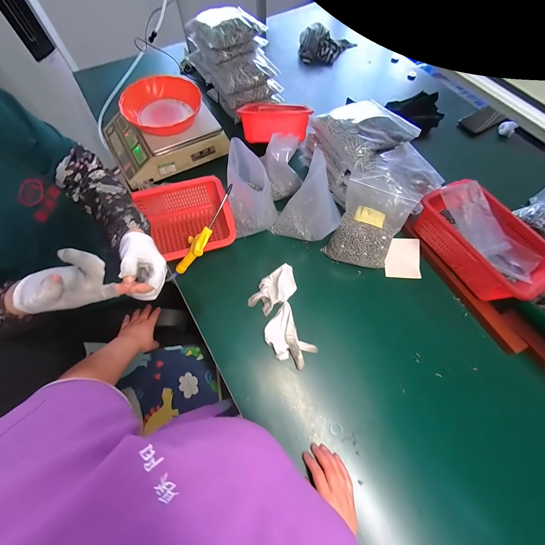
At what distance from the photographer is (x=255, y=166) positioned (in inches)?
23.93

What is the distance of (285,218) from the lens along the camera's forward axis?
2.146 ft

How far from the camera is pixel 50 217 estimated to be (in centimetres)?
41.7

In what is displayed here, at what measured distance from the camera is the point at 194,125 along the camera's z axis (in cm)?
70.0

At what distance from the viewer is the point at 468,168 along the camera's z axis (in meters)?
0.84

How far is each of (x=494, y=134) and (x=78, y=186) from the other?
124.6 centimetres

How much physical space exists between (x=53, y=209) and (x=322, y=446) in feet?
2.13

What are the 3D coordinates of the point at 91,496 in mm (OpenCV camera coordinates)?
(-114, 141, 158)

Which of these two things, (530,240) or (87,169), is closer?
(87,169)

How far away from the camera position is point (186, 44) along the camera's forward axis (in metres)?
0.97

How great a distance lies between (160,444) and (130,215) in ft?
1.20

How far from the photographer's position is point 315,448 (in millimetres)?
488

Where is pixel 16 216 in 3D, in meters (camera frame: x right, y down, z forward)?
(-0.391, -0.086, 0.382)

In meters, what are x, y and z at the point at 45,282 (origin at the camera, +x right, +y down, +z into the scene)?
(-0.288, 0.012, 0.319)

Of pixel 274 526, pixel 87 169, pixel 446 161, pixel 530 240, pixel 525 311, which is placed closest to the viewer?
pixel 274 526

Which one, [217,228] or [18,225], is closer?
[18,225]

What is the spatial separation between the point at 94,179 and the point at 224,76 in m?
0.62

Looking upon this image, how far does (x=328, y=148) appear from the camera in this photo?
0.64 metres

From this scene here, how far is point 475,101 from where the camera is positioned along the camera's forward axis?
2.933ft

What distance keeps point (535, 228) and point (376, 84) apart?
2.525 feet

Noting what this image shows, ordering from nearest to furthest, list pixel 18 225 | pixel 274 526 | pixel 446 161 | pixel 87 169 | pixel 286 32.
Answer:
pixel 274 526 → pixel 18 225 → pixel 87 169 → pixel 446 161 → pixel 286 32

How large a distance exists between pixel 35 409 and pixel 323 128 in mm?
724

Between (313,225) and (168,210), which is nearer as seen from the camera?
(313,225)
